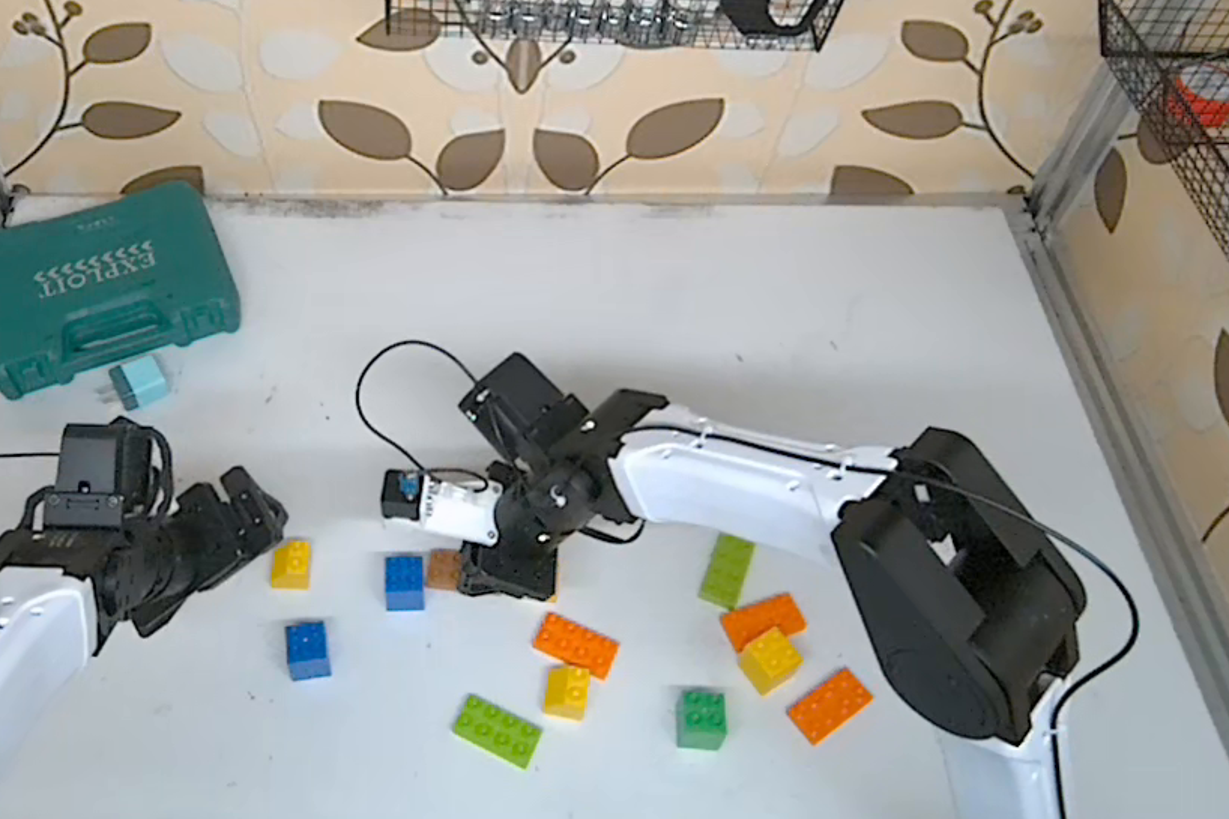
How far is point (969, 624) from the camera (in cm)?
52.5
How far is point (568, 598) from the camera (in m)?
0.945
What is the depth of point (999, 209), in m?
1.225
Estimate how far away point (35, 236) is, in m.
1.131
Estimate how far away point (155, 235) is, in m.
1.140
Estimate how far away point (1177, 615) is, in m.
0.926
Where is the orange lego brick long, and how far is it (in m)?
(561, 636), 0.903 m
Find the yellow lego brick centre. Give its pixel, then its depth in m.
(564, 696), 0.862 m
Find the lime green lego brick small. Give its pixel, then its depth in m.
(721, 582), 0.936 m
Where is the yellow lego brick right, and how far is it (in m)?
(770, 661), 0.864 m
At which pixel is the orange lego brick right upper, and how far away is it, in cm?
(753, 621), 91.3 cm
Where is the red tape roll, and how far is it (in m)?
(1202, 93), 0.893 m
